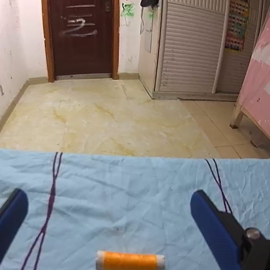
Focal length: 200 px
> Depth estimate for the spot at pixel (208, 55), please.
75.8 inches.
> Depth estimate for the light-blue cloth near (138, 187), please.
8.7 inches.
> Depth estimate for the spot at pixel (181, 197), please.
8.5 inches.
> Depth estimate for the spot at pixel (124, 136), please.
61.1 inches.
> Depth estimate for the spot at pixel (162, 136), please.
62.8 inches.
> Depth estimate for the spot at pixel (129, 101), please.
79.9 inches.
